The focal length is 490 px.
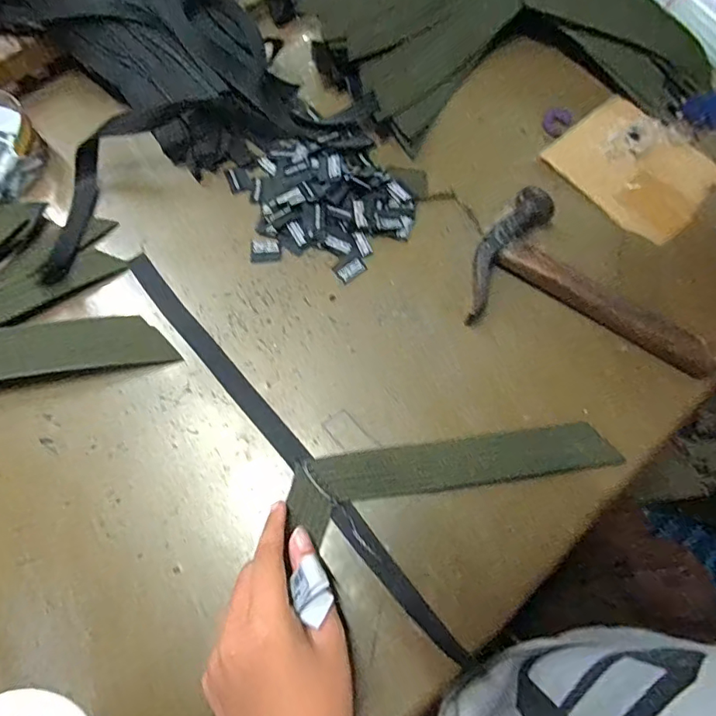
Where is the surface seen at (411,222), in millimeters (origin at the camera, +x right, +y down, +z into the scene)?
(44, -114, 415)

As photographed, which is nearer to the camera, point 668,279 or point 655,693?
point 655,693

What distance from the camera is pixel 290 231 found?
403mm

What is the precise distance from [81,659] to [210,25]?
49.8cm

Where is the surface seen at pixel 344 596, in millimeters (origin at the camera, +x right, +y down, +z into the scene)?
(-9, 151, 317)

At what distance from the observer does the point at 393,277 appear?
15.74 inches

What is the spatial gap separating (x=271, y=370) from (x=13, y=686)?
9.63 inches

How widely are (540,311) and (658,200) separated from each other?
0.502 feet

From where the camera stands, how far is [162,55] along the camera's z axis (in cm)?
40.6

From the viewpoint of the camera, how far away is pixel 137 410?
0.35m

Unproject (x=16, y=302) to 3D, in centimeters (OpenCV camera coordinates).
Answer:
(-26.0, -4.3, 36.8)

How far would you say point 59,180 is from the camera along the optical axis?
43.0cm

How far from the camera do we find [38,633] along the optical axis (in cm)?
30.1

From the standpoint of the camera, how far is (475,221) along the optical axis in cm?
42.1

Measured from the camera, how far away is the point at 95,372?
1.182ft

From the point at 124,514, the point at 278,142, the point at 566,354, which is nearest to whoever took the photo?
the point at 124,514

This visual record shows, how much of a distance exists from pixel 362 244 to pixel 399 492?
7.77 inches

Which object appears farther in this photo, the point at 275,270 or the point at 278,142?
the point at 278,142

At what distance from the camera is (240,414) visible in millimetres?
353

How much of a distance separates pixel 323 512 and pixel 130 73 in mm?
394

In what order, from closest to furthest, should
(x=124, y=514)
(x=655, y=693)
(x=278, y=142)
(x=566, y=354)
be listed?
(x=655, y=693), (x=124, y=514), (x=566, y=354), (x=278, y=142)

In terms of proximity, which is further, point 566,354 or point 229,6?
point 229,6

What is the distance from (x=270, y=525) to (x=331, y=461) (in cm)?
6.1
